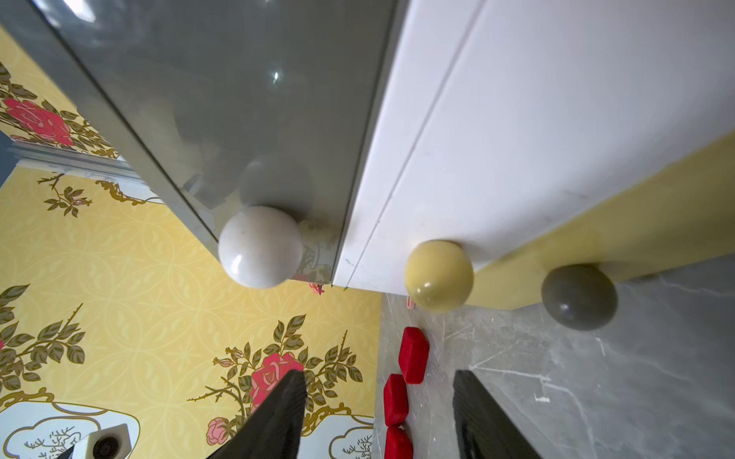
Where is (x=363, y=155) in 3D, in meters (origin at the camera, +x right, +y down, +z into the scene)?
(-0.001, -0.018, 0.069)

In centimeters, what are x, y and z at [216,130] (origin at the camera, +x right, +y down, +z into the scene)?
(-3.7, -2.3, 6.7)

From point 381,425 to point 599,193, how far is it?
56.3cm

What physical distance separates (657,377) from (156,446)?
78.3 cm

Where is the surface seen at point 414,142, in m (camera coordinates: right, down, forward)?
(0.011, -0.019, 0.064)

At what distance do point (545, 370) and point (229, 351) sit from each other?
666 mm

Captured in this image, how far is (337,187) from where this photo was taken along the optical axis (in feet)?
0.27

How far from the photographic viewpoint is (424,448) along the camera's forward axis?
32.5 centimetres

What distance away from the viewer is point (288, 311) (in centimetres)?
69.8

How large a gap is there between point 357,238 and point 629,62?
0.09 metres

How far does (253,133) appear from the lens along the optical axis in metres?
0.07

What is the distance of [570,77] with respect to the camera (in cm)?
4.7

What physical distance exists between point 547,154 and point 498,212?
26mm

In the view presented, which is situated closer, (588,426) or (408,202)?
(408,202)

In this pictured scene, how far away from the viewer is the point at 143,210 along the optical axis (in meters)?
0.71

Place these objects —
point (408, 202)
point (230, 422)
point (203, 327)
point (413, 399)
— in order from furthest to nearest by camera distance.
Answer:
point (203, 327), point (230, 422), point (413, 399), point (408, 202)

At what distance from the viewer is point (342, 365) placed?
0.67 meters

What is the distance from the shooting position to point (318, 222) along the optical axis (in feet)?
0.35

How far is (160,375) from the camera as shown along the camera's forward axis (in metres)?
0.59

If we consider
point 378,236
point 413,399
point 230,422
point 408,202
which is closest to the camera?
point 408,202

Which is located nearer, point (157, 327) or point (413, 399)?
point (413, 399)

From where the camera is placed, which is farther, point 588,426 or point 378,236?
point 588,426
